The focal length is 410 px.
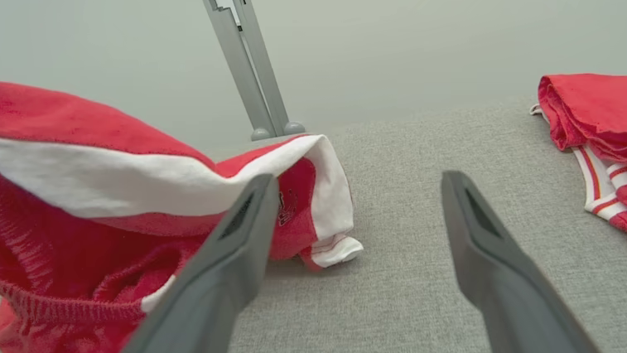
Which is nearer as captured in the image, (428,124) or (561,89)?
(561,89)

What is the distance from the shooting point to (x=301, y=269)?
0.267 meters

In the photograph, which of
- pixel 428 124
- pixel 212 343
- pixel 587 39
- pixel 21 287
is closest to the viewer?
pixel 212 343

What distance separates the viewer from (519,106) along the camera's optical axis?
15.09 inches

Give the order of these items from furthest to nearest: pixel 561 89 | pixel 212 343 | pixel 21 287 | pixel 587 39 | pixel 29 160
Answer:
pixel 587 39
pixel 561 89
pixel 21 287
pixel 29 160
pixel 212 343

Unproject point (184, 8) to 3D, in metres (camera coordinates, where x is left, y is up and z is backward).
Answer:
(0.222, 0.289, -0.704)

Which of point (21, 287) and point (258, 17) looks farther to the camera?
point (258, 17)

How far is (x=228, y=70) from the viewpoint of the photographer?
760 mm

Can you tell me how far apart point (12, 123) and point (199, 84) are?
0.621 m

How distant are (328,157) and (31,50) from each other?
2.613 feet

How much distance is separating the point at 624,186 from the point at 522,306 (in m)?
0.219

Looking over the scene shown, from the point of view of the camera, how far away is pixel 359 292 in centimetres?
24.2

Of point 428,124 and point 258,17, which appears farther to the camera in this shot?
point 258,17

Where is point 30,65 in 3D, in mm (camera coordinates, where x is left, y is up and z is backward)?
(538, 212, -795)

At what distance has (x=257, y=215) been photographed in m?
0.094

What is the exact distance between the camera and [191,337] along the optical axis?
0.068 m

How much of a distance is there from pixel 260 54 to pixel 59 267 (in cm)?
58.2

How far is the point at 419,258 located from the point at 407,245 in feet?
0.044

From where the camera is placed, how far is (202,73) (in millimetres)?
768

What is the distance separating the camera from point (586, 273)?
212 mm

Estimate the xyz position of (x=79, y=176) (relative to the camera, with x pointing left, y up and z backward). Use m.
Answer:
(0.104, 0.000, -0.190)

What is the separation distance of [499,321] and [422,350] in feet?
0.485

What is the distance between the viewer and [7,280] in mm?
204
